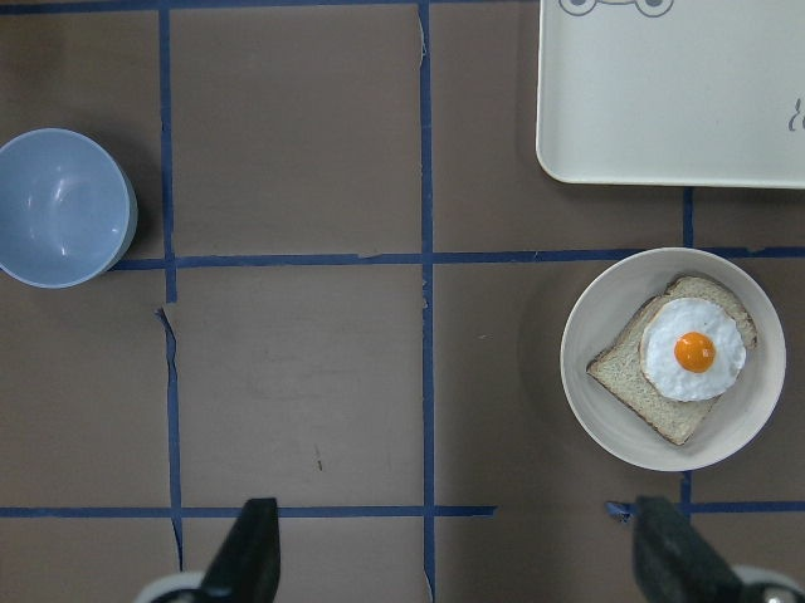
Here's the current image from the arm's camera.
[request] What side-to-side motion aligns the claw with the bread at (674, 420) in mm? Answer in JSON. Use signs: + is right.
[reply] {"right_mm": 224}
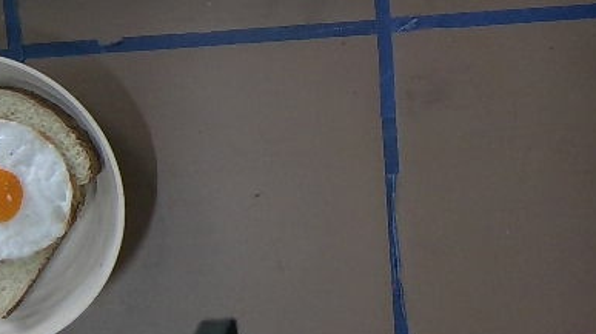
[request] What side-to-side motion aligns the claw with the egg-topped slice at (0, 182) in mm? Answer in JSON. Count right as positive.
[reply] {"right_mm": -264}
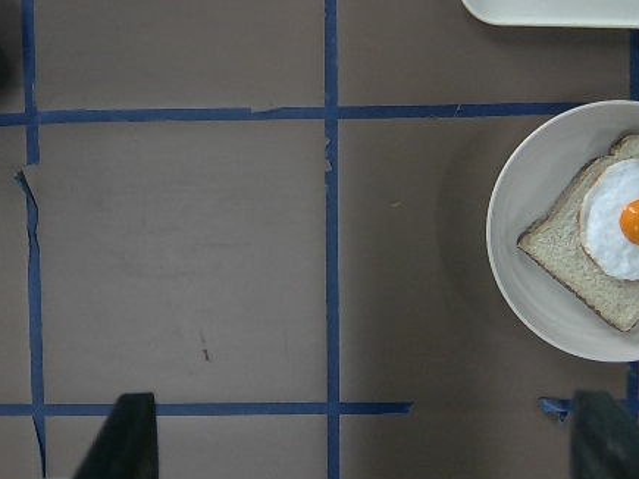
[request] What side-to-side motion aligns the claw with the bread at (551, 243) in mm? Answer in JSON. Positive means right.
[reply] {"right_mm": 173}
